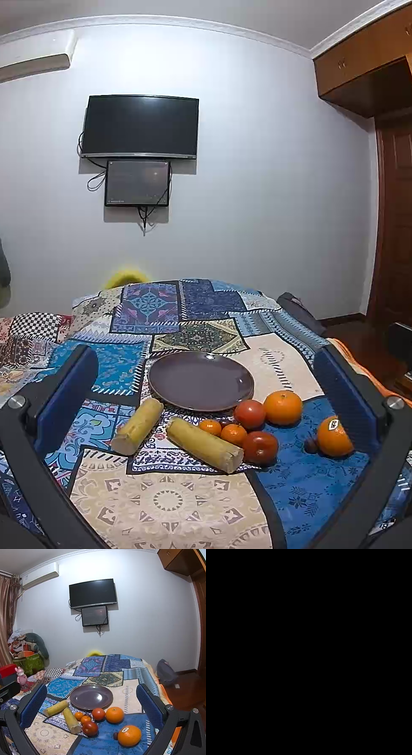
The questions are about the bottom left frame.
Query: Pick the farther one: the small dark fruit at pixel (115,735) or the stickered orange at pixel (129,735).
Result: The small dark fruit
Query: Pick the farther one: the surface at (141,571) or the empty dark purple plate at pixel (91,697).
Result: The surface at (141,571)
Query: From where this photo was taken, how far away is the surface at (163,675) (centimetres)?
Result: 147.8 cm
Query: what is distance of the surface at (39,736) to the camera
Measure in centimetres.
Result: 19.8 cm
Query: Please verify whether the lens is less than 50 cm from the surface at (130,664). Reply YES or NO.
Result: NO
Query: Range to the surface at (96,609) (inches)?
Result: 59.6 in
